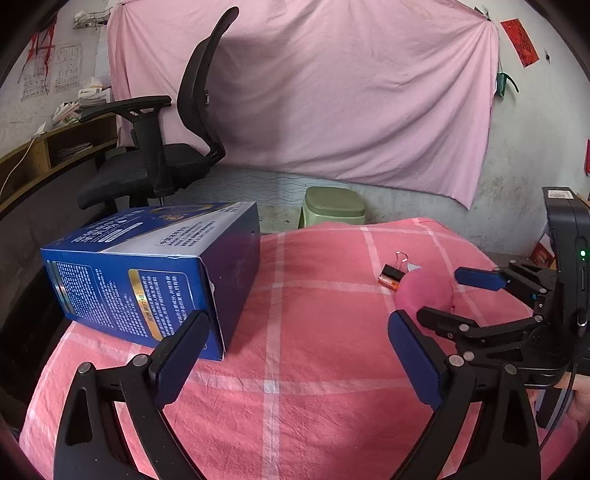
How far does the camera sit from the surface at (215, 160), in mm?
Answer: 718mm.
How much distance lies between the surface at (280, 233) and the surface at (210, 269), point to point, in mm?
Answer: Approximately 176mm.
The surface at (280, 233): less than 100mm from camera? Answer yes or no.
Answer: no
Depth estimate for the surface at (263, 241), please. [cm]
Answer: The camera is 27.0cm from the surface at (263, 241).
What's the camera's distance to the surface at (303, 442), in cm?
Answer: Approximately 8.9cm.
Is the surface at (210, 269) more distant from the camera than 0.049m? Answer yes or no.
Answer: yes
